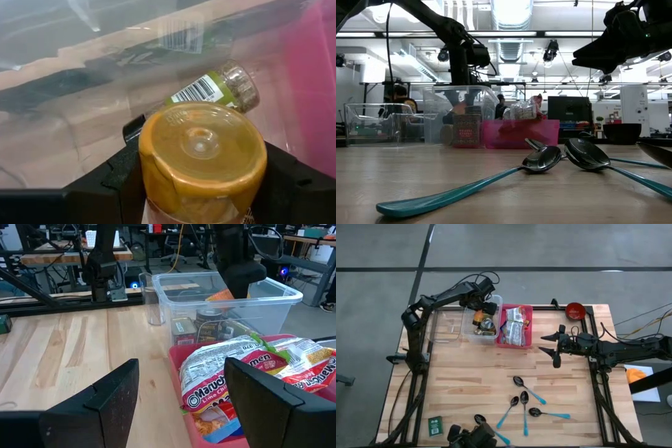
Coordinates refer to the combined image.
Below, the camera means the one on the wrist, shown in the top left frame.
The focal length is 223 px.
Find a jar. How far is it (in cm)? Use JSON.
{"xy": [198, 162], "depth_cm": 7.3}
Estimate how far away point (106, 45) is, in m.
0.20
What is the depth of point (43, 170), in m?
0.21
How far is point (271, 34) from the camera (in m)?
0.20
